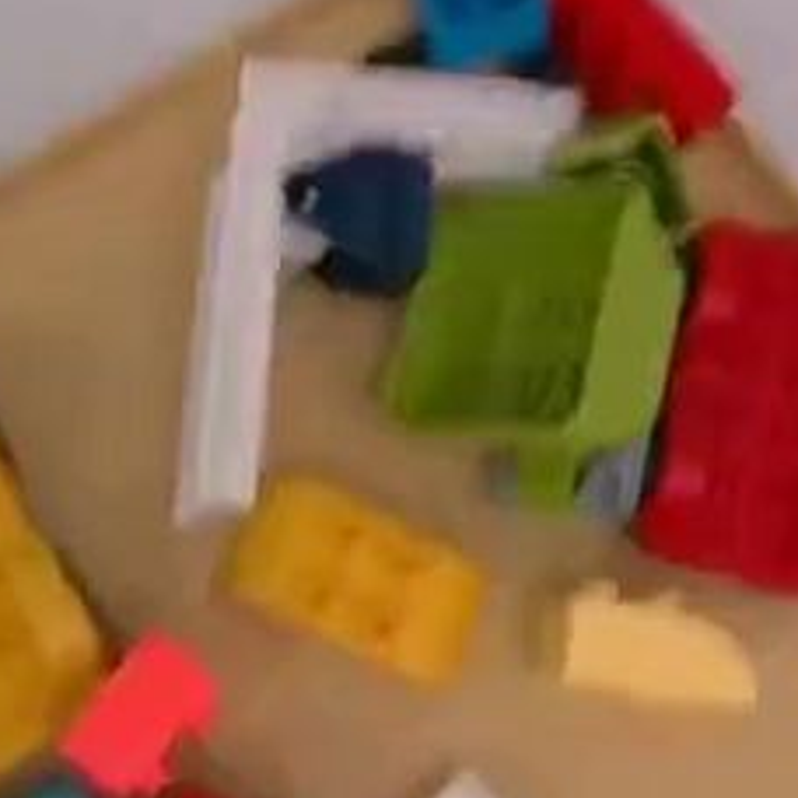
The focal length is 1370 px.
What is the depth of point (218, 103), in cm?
38.3
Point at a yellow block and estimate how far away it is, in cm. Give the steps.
Location: (341, 568)
Endpoints: (245, 526), (475, 628)
Size in the image = √((475 - 245)² + (628 - 526)²) = 252 px
Physical size ≈ 6.2 cm
Depth = focal length · physical size / size in the image = 1370 · 6.2 / 252 = 33.7 cm
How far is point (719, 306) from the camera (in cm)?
35.9
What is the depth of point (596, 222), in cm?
32.8
